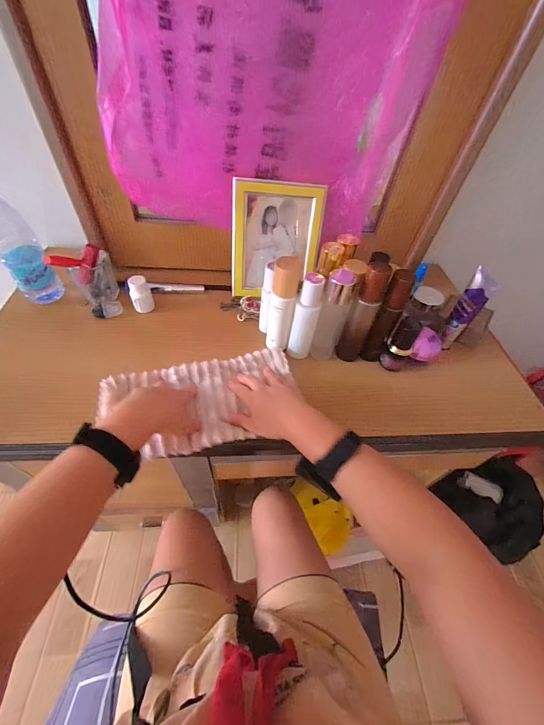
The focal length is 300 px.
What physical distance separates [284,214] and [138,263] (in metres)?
0.318

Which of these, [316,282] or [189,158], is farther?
[189,158]

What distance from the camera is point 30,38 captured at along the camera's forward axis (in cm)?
38.1

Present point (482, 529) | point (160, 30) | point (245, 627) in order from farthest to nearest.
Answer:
point (482, 529)
point (245, 627)
point (160, 30)

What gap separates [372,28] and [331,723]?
0.735 meters

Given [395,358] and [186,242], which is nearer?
[395,358]

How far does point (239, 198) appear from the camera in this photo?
54.5 centimetres

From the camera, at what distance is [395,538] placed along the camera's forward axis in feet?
0.945

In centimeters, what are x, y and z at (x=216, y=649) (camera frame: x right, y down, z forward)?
(-6.7, 34.6, 36.2)

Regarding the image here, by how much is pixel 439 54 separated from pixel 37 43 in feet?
1.782

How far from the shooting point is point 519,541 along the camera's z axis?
0.920m

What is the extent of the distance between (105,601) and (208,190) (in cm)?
113.0

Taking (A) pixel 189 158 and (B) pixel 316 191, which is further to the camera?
(B) pixel 316 191

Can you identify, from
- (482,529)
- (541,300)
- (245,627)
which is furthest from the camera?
(541,300)

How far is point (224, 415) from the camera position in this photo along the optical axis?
1.487 ft

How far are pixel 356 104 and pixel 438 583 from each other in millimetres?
622

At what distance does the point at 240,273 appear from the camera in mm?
612

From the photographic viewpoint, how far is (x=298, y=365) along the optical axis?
55.3cm

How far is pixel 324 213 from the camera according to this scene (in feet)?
1.868

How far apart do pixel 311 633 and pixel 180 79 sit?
2.630 feet

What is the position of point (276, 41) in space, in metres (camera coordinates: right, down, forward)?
(0.006, -0.438, 0.412)

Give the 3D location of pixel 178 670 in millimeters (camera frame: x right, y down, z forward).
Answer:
(-116, 384, 375)

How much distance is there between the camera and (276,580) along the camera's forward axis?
525 mm
